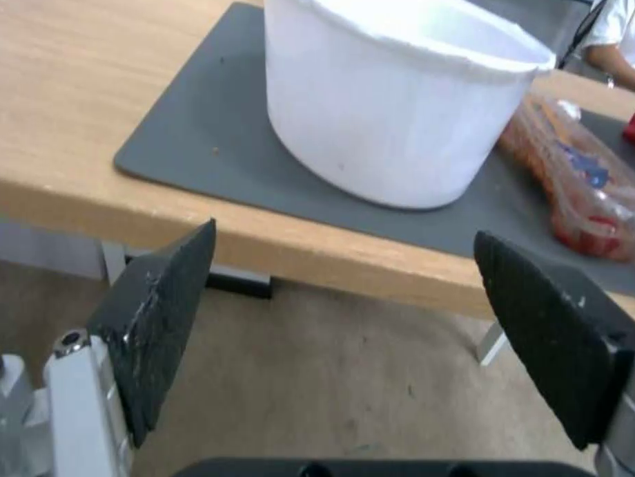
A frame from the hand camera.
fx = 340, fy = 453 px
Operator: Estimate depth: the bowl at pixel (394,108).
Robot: about 202 millimetres
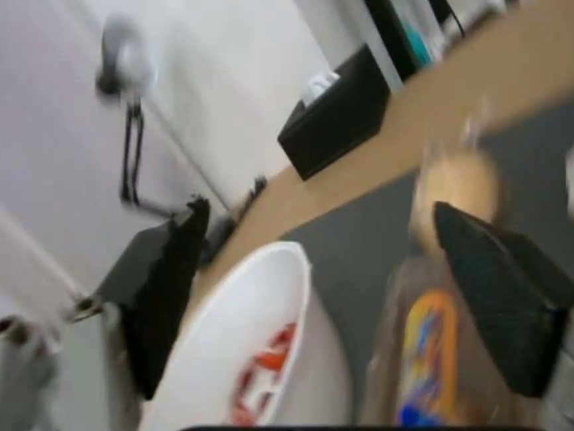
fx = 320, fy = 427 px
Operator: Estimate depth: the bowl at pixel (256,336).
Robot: about 402 millimetres
